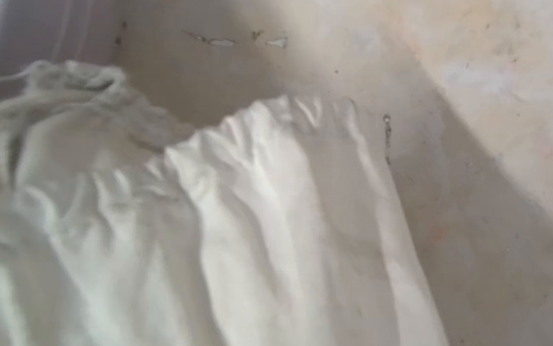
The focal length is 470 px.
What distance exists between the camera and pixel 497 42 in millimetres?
139

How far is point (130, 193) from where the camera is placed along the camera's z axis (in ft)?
0.379

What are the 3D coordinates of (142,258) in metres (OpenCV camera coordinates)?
(-0.025, 0.016, 0.110)

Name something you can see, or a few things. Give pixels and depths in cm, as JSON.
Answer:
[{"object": "slack bag", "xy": [5, 319], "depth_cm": 11.0}]

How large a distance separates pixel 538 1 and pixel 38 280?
0.484 ft

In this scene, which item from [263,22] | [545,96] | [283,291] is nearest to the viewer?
[283,291]

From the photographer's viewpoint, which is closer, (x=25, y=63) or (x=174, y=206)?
(x=174, y=206)

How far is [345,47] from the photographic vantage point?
162 millimetres

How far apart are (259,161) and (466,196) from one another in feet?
0.234

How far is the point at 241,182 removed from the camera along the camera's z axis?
0.112 metres

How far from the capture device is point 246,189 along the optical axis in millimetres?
111

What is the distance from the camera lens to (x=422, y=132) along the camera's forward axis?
14.9 centimetres

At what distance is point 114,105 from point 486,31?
0.110 m

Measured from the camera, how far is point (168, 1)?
193 millimetres

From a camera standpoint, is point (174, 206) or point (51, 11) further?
point (51, 11)

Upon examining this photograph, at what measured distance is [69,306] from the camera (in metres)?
0.111

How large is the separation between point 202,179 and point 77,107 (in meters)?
0.038

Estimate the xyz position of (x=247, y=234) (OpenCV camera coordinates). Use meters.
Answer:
(-0.005, 0.012, 0.106)
